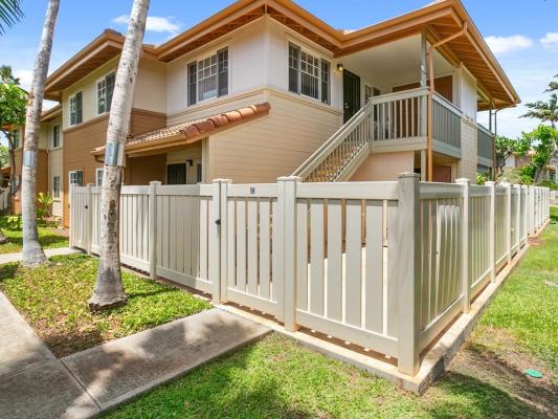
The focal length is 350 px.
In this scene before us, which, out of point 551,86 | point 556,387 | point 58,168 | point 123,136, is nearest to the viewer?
point 556,387

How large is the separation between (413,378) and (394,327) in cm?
41

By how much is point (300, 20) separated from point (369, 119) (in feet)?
10.6

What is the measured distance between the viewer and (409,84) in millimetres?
13353

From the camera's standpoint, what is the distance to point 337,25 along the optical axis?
10.1 meters

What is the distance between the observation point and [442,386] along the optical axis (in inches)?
117

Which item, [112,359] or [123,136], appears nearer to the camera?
[112,359]

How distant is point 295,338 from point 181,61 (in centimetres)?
1045

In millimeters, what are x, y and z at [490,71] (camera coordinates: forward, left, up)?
(12707, -7677, 4992)

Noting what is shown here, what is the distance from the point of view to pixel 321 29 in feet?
31.0

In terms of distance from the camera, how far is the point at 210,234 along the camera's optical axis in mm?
4768

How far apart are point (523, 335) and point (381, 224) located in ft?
8.31

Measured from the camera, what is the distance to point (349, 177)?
9332mm

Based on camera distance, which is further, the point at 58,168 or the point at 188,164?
the point at 58,168

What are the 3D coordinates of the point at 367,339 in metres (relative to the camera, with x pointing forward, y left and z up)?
(3.20, -0.81, -1.19)

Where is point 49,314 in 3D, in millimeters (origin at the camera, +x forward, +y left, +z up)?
(4422, 2853, -1311)

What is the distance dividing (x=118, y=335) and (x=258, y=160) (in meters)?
6.22

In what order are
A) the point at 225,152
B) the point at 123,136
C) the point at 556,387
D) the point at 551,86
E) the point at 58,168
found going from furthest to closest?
the point at 551,86 > the point at 58,168 > the point at 225,152 > the point at 123,136 > the point at 556,387

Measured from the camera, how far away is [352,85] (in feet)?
40.1

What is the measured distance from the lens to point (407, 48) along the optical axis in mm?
10241

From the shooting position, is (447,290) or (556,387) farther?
(447,290)

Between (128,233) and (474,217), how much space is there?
19.1ft

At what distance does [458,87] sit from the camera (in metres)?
12.1
